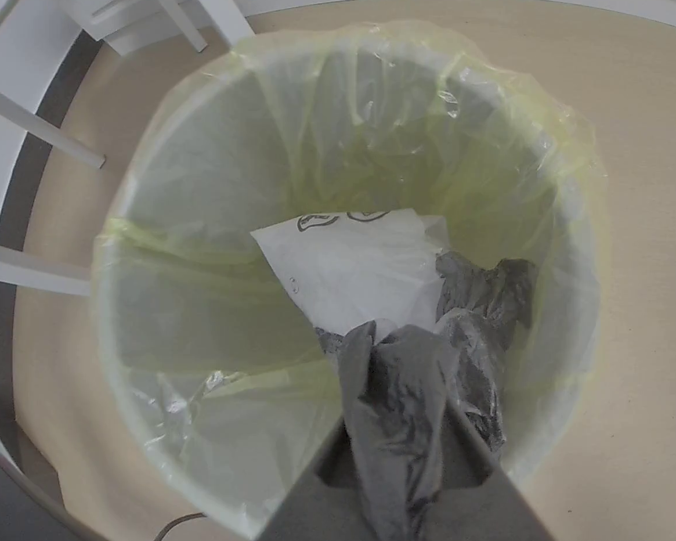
| viewer distance to the spot at pixel (148, 44) | 591 millimetres |
| farther-by the spot at pixel (573, 96) vs the spot at pixel (229, 204) | 97 millimetres |
| the spot at pixel (417, 278) depth value | 118 millimetres |
| viewer distance to the spot at pixel (196, 105) | 145 millimetres |
| depth of the spot at pixel (130, 264) | 158 millimetres |
| depth at the spot at pixel (562, 5) | 293 millimetres |
